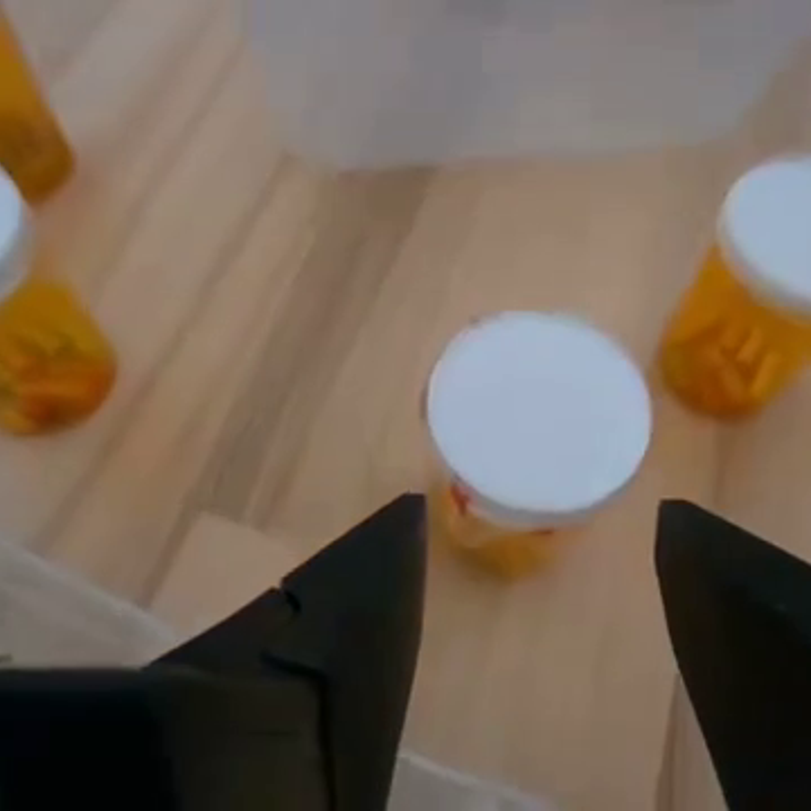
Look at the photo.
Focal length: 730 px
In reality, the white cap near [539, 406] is 0.04 m wide.
